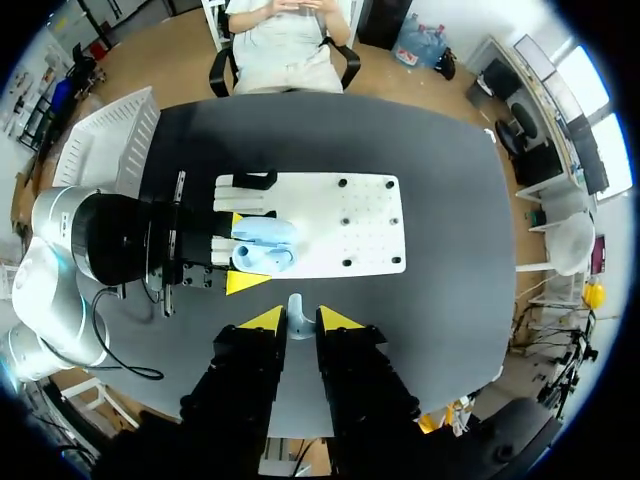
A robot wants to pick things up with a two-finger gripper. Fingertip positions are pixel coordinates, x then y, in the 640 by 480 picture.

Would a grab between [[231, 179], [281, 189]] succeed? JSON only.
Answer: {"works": true}

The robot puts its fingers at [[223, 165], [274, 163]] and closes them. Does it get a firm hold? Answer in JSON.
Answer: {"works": false, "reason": "misses"}

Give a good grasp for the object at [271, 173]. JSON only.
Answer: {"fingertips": [[256, 197], [257, 170]]}

